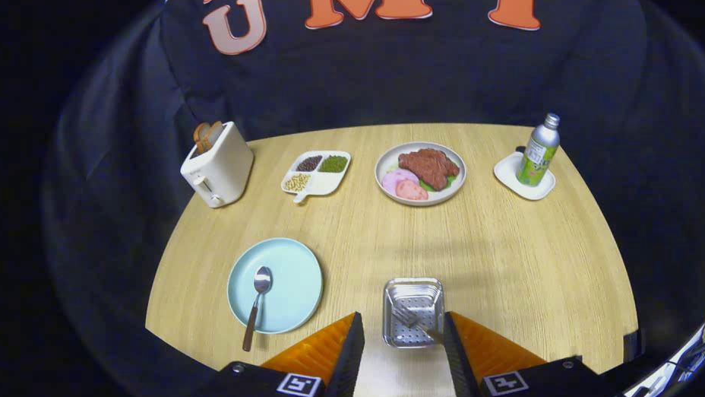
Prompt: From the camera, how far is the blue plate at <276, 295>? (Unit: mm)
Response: 413 millimeters

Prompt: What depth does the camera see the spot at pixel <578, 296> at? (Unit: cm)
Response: 25.7 centimeters

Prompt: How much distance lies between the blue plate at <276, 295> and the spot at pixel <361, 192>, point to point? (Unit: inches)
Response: 12.1 inches

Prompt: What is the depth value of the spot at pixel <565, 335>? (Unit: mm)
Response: 223 millimeters

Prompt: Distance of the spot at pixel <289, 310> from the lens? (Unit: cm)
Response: 38.6 centimeters

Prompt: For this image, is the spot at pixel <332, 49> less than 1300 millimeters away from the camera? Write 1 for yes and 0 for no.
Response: 1

